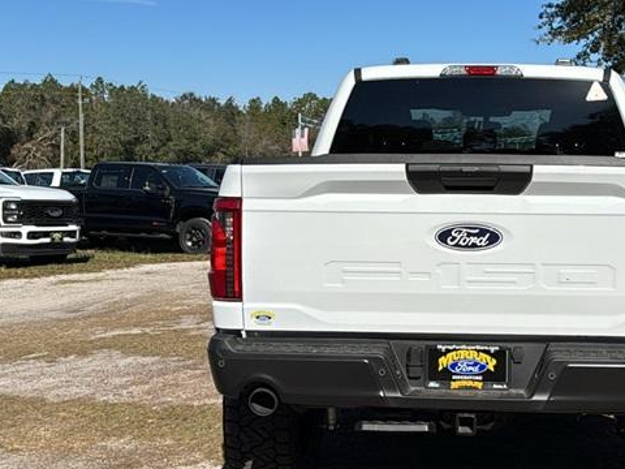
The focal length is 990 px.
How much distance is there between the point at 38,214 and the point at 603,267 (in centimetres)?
1524

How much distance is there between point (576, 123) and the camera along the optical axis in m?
5.46

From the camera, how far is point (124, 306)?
12.5 meters

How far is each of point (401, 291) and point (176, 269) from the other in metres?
14.1

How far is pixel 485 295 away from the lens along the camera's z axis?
390cm

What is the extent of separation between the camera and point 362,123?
221 inches

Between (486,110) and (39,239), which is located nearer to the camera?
(486,110)

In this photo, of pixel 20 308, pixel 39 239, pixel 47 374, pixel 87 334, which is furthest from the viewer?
pixel 39 239

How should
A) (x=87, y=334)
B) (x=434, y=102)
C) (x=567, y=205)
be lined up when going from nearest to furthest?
(x=567, y=205) → (x=434, y=102) → (x=87, y=334)

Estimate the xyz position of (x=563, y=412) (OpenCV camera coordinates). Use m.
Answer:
(1.00, 0.72, 3.87)

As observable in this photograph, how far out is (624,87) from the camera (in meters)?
5.31

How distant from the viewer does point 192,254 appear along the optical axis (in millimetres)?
20712

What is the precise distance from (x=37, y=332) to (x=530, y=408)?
24.7ft

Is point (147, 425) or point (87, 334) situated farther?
point (87, 334)

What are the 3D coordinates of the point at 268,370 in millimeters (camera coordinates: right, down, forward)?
(-171, 549, 4047)

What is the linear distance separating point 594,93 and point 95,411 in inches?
151

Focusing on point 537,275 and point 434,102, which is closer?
point 537,275

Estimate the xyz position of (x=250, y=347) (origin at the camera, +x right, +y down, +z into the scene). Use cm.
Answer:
(-25, 46, 409)

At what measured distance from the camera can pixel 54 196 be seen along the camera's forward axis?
18.1 meters

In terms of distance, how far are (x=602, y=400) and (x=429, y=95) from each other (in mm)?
2267

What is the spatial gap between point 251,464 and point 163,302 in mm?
8130

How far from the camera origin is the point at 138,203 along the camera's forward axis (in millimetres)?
20993

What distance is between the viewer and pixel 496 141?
5.68 metres
